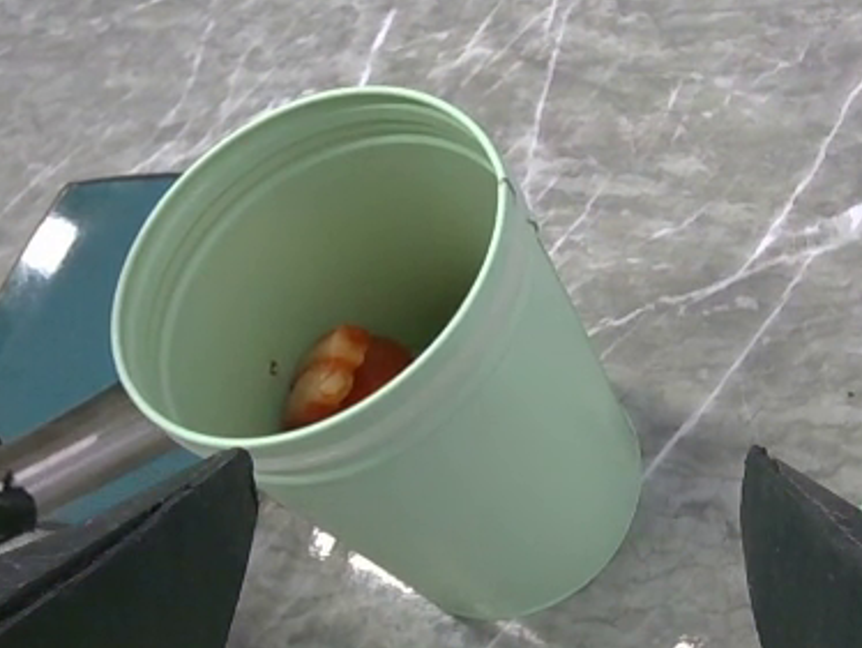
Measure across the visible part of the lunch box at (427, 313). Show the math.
True span ≈ 9.7 cm
Edge pixels: (300, 513), (511, 182)
Span in the image = √((511 − 300)² + (513 − 182)²) = 393 px
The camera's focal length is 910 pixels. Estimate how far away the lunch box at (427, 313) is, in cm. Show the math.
Distance from the camera = focal length × true span ÷ span in the image = 910 × 9.7 ÷ 393 = 22.5 cm
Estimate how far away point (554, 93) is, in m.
0.436
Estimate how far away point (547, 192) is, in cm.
40.8
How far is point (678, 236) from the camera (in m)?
0.375
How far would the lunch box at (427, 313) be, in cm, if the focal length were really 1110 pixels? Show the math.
Distance from the camera = focal length × true span ÷ span in the image = 1110 × 9.7 ÷ 393 = 27.4 cm
